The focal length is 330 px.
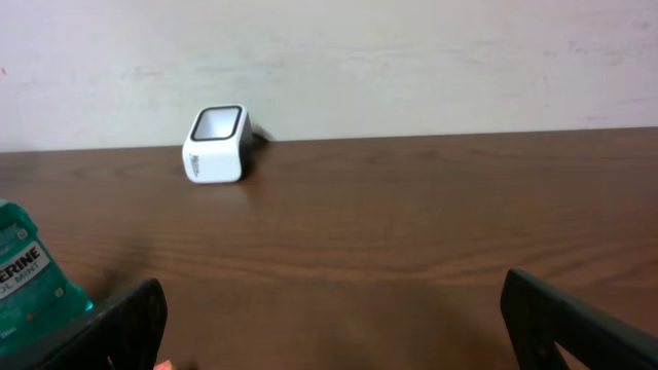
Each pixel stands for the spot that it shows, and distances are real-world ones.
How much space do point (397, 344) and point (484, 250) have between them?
140 mm

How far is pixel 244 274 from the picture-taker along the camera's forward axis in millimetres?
334

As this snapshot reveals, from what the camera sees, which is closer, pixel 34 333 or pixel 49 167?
pixel 34 333

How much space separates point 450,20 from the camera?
49.2 cm

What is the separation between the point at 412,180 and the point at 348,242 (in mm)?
150

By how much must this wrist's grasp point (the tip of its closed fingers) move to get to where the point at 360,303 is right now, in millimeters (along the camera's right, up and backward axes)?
(30, -70, -196)

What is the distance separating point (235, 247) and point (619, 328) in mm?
349

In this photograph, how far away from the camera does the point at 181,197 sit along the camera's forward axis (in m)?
0.479

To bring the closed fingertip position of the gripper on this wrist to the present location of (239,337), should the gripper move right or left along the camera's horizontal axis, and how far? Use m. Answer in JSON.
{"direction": "left", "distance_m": 0.071}

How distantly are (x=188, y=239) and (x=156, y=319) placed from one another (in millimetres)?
323

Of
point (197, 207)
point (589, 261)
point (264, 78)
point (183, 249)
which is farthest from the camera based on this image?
point (264, 78)

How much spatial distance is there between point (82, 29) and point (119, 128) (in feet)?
0.589

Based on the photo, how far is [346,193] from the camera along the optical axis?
444mm

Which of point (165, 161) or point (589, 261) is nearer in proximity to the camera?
point (589, 261)

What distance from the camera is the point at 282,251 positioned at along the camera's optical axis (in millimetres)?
359

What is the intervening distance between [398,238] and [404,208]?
0.190 ft

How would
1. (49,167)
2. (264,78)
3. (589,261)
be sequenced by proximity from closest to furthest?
(589,261)
(264,78)
(49,167)

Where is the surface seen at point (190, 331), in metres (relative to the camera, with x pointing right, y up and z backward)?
(-0.115, -0.126, -0.283)

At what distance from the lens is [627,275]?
0.286m

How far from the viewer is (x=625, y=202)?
370 mm

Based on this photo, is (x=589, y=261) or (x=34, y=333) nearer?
(x=34, y=333)

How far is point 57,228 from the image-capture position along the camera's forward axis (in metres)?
0.440

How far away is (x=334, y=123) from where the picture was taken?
59.3 cm

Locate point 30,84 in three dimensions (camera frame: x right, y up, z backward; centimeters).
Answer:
(-56.2, 18.8, -62.8)

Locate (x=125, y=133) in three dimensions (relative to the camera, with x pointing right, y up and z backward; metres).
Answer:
(-0.396, 0.100, -0.655)

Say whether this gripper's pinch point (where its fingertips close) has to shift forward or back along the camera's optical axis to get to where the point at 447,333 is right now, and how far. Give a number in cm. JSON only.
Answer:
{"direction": "forward", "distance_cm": 16.3}

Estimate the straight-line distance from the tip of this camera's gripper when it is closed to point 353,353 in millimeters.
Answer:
184
